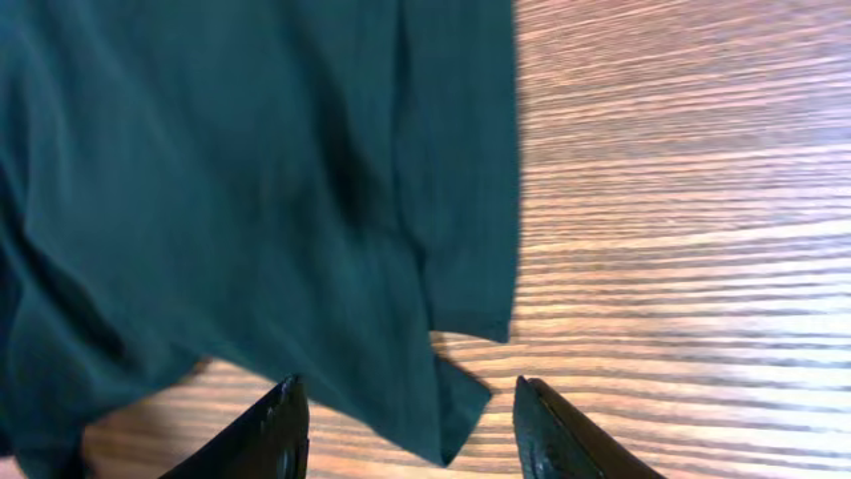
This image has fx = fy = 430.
I need to move sideways to line up with the green garment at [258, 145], and the move is 0.077 meters to the left.
The approach depth from the fingertips to the green garment is about 0.130 meters.
